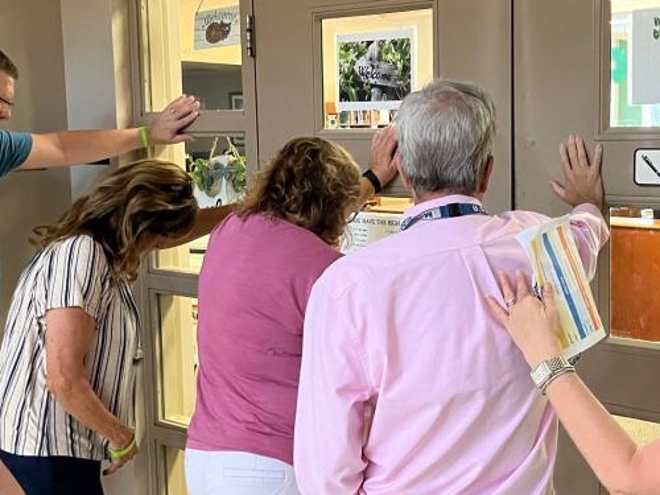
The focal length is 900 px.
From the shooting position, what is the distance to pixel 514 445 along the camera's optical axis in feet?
5.15

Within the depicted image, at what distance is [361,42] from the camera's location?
259 cm

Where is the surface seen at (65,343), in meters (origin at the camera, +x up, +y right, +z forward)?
(-0.22, -0.61, 2.22)

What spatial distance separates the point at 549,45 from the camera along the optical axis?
2.15 meters

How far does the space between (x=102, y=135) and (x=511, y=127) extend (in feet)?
4.91

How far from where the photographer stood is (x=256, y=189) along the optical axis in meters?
2.05

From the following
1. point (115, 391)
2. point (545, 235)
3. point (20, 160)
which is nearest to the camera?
point (545, 235)

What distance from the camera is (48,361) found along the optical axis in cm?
223

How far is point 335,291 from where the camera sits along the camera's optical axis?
1549mm

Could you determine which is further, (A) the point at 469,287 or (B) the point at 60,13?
(B) the point at 60,13

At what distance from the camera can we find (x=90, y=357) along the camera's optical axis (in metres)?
2.34

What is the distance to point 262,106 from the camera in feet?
9.21

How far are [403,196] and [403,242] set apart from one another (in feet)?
3.22

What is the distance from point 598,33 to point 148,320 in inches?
76.0

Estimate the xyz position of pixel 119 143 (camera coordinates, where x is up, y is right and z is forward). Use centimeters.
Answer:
(35, -69, 310)

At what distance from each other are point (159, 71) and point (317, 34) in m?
0.81

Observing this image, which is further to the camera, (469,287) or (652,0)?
(652,0)

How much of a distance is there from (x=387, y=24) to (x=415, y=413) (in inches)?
52.4

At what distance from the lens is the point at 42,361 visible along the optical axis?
2.34 metres

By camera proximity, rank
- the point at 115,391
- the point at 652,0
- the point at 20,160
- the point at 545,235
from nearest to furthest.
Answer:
the point at 545,235, the point at 652,0, the point at 115,391, the point at 20,160

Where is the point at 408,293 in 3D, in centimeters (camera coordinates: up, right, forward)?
(-8, 13, 150)

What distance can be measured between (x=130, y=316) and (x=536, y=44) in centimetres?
124

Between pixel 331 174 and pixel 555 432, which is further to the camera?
pixel 331 174
